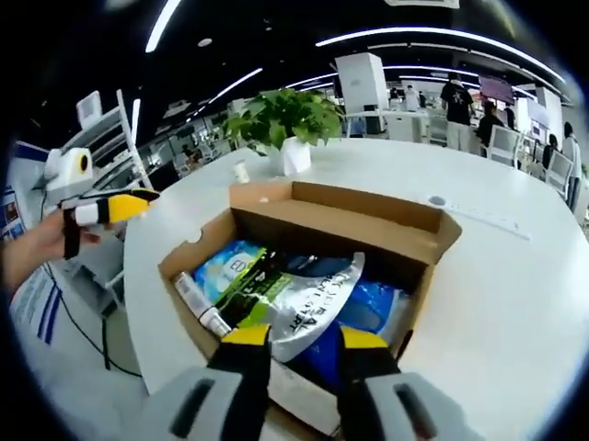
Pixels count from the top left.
> Which is further into the scene, pixel (172,314) or pixel (399,297)? Tell me briefly.
That's pixel (172,314).
> Say the depth of pixel (381,286). Tell me briefly.
15.0 centimetres, roughly.
> Work out how far pixel (305,286) is from the camera's viewpoint. Tell me briefly.
The depth is 17.3 centimetres.
> For pixel (250,344) and pixel (407,359), whose distance to the camera is larger? Tell me briefly.
Pixel (407,359) is farther.
> What depth would a depth sensor at the camera report for pixel (447,301)? Tell me briefly.
Pixel (447,301) sits about 17.8 centimetres away.
